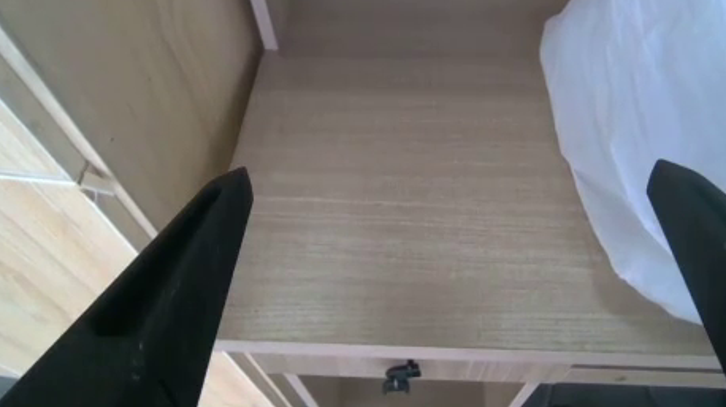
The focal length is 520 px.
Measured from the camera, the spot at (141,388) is 8.0 centimetres away.
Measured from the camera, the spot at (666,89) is 34.8 centimetres away.
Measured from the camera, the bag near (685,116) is 33.8 centimetres away.
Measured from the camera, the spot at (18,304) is 59.7 centimetres away.
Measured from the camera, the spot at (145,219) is 41.5 centimetres away.
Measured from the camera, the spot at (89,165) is 35.7 centimetres away.
